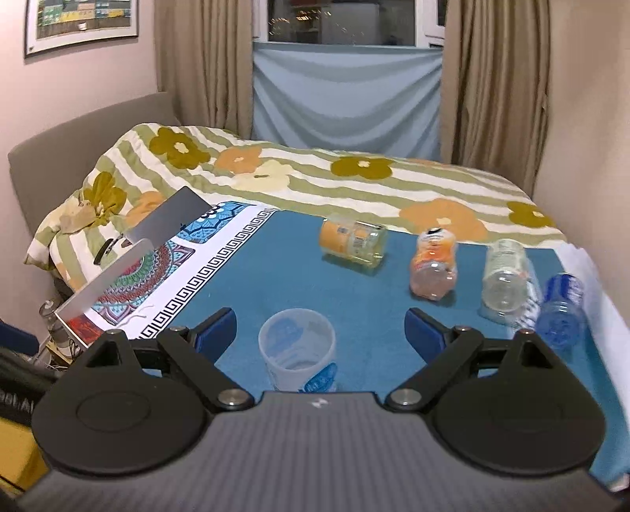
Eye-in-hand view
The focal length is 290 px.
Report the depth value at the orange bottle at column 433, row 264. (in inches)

Approx. 12.7 in.

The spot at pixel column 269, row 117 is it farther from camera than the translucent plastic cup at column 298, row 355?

Yes.

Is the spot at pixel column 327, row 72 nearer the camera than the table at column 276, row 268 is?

No.

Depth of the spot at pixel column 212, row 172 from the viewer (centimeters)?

Approx. 123.4 cm.

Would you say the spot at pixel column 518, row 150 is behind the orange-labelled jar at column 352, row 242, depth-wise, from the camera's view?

Yes.

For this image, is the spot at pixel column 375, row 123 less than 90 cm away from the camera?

No.

